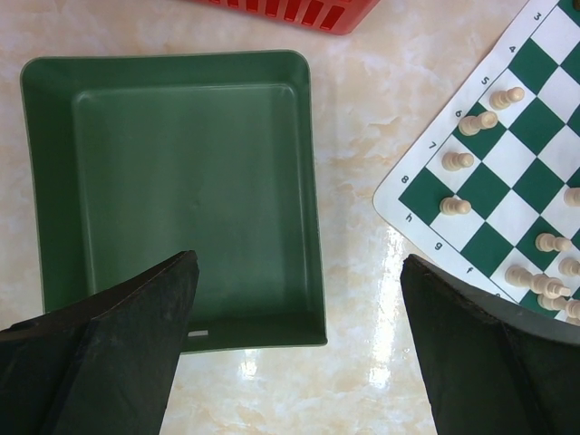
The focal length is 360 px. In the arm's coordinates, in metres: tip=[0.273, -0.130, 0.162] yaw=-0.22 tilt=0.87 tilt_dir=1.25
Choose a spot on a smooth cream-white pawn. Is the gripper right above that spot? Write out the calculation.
Smooth cream-white pawn: at (451, 206)
Spot straight below the gripper: (277, 240)
Error right in the image ≈ 0.143 m
Error up in the image ≈ 0.028 m
Image right, in the arm's axes = (cos(yaw), sin(yaw)) = (cos(-0.22), sin(-0.22)) = (0.976, -0.218)
Image up, in the arm's axes = (-sin(yaw), cos(yaw)) = (0.218, 0.976)
Move = error right × image right + error up × image up = 0.143 × (0.976, -0.218) + 0.028 × (0.218, 0.976) = (0.146, -0.004) m
New position = tip + move = (0.273, -0.130) + (0.146, -0.004) = (0.419, -0.134) m
Distance to move = √(0.146² + (-0.004)²) = 0.146 m
Lined up (within 0.02 m)? 0.146 ≥ 0.02, so no
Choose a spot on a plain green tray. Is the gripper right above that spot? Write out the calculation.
Plain green tray: at (164, 156)
Spot straight below the gripper: (277, 240)
Error right in the image ≈ -0.091 m
Error up in the image ≈ 0.068 m
Image right, in the arm's axes = (cos(yaw), sin(yaw)) = (cos(-0.22), sin(-0.22)) = (0.976, -0.218)
Image up, in the arm's axes = (-sin(yaw), cos(yaw)) = (0.218, 0.976)
Move = error right × image right + error up × image up = -0.091 × (0.976, -0.218) + 0.068 × (0.218, 0.976) = (-0.074, 0.086) m
New position = tip + move = (0.273, -0.130) + (-0.074, 0.086) = (0.199, -0.044) m
Distance to move = √((-0.074)² + 0.086²) = 0.113 m
Lined up (within 0.02 m)? 0.113 ≥ 0.02, so no
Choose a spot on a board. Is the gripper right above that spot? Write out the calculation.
Board: at (522, 171)
Spot straight below the gripper: (277, 240)
Error right in the image ≈ 0.217 m
Error up in the image ≈ 0.059 m
Image right, in the arm's axes = (cos(yaw), sin(yaw)) = (cos(-0.22), sin(-0.22)) = (0.976, -0.218)
Image up, in the arm's axes = (-sin(yaw), cos(yaw)) = (0.218, 0.976)
Move = error right × image right + error up × image up = 0.217 × (0.976, -0.218) + 0.059 × (0.218, 0.976) = (0.225, 0.010) m
New position = tip + move = (0.273, -0.130) + (0.225, 0.010) = (0.498, -0.120) m
Distance to move = √(0.225² + 0.010²) = 0.225 m
Lined up (within 0.02 m)? 0.225 ≥ 0.02, so no
